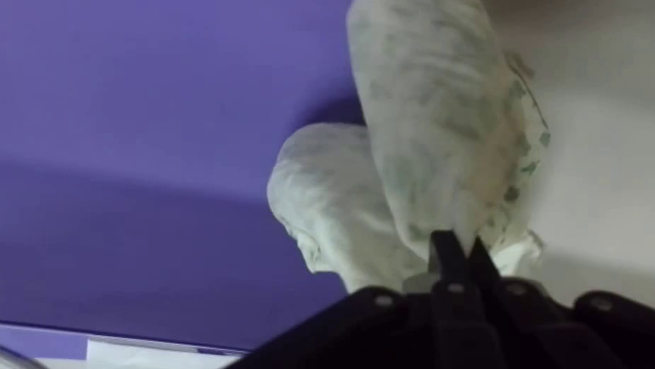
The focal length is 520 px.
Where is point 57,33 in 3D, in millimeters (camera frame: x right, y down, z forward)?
(-151, -85, 309)

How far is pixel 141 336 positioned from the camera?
394 millimetres

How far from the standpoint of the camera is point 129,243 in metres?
0.363

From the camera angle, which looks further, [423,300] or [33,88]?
[33,88]

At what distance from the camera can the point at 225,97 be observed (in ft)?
1.069

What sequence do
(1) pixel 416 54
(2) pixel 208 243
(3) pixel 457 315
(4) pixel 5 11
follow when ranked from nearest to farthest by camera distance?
(3) pixel 457 315, (1) pixel 416 54, (4) pixel 5 11, (2) pixel 208 243

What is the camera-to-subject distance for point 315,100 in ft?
1.077

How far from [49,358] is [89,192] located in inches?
5.75

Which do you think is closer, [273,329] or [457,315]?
[457,315]

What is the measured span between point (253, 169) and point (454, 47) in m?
0.187

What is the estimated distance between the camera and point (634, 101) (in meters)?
0.335

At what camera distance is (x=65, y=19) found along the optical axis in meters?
0.306

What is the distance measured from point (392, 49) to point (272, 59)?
13.7 centimetres

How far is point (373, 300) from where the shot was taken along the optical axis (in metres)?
0.118

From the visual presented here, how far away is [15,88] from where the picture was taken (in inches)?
12.62

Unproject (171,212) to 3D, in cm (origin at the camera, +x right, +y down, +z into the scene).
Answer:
(-10.4, 1.9, 35.5)

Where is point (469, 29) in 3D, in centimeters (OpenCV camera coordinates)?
(5.2, -5.7, 19.1)

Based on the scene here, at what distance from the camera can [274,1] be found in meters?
0.305

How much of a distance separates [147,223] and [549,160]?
0.911ft

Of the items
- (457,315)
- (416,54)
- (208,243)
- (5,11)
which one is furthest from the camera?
(208,243)

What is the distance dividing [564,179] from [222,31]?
0.813 ft

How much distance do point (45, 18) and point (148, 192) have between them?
0.373ft

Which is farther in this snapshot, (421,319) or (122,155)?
(122,155)
